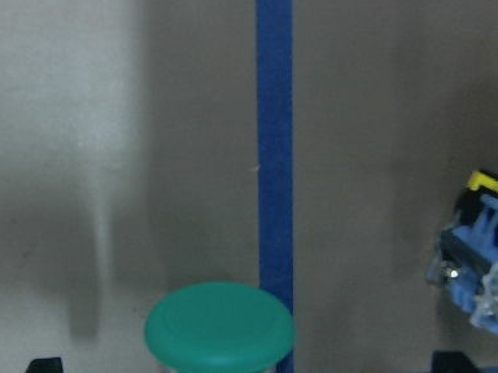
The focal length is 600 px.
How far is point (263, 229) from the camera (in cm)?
17.2
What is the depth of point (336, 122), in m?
0.17
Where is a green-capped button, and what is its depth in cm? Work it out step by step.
Location: (210, 329)
Opposite edges: (145, 330), (293, 330)
Size in pixels = 293 - 145 = 148 px
Real size: about 3.7 cm
Distance from the camera = focal length * real size / size in pixels = 600 * 3.7 / 148 = 15.0 cm
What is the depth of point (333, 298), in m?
0.18
